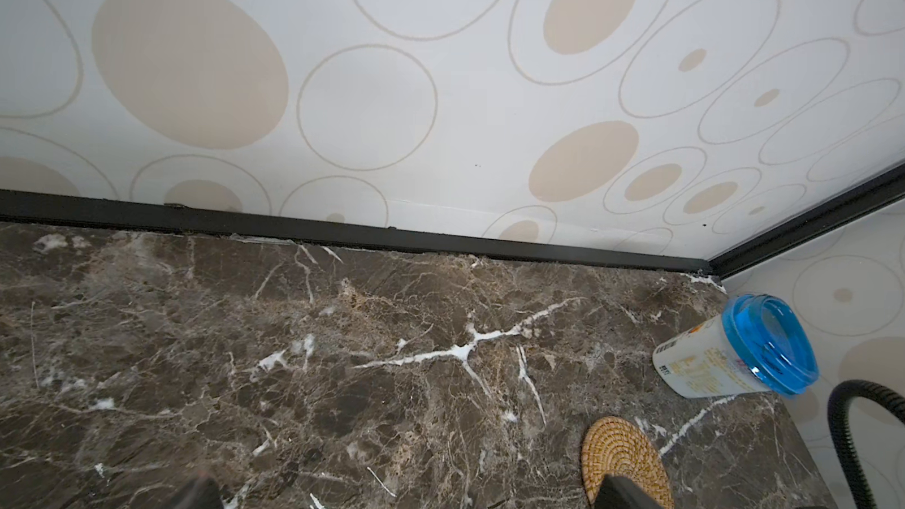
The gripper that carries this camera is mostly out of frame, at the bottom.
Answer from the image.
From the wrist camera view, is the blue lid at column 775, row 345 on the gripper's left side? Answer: No
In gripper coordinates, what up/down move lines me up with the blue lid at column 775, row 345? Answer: 11.9 centimetres down
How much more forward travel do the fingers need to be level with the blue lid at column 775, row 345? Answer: About 22.7 centimetres
